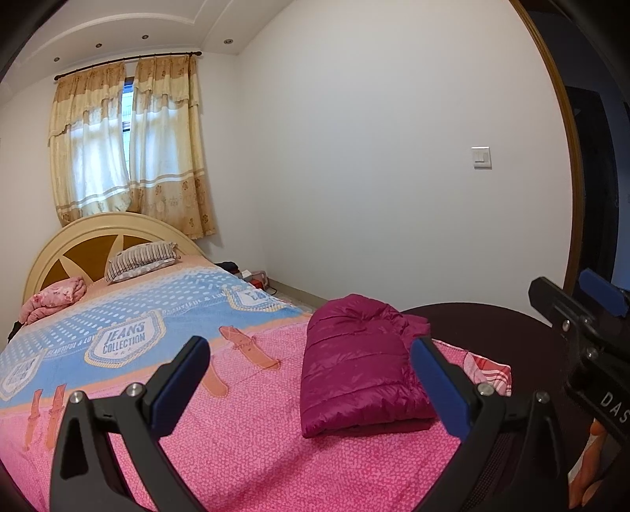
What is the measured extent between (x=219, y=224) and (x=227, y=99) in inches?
52.60

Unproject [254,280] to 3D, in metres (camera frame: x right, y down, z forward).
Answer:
(-0.502, 0.110, 2.209)

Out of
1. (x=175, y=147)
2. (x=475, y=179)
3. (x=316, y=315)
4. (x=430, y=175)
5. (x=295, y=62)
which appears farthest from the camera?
(x=175, y=147)

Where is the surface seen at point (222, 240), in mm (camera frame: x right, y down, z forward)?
(-806, -262, 2146)

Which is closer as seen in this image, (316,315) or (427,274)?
(316,315)

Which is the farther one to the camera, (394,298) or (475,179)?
(394,298)

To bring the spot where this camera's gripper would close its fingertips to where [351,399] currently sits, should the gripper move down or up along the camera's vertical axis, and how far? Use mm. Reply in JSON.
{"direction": "down", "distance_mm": 158}

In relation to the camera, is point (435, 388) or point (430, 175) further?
point (430, 175)

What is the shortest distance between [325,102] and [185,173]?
128.5 cm

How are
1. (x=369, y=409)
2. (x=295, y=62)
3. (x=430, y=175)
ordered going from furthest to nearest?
(x=295, y=62)
(x=430, y=175)
(x=369, y=409)

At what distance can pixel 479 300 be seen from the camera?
101.0 cm

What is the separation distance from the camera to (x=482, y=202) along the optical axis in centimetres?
88.3

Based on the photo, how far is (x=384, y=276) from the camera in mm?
1444

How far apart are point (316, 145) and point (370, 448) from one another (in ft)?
5.532

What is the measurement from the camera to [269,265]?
7.903 feet

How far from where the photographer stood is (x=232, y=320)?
704 mm

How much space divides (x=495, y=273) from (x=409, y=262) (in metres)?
0.510

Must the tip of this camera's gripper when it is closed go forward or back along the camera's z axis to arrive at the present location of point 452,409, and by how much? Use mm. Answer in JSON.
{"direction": "back", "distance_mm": 65}

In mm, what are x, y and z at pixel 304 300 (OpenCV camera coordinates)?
(-37, 285, 2119)

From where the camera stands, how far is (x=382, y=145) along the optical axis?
118.6 centimetres

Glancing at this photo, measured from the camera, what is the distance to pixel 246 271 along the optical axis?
2.235 m

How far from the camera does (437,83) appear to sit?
813 millimetres

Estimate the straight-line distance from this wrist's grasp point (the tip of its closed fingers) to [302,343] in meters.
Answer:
0.458

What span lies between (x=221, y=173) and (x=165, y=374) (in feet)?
7.581

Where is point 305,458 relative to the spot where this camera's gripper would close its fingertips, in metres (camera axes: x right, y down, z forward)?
(-0.004, 0.255, 0.153)

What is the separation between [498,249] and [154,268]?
2043 mm

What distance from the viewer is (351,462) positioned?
26.7 centimetres
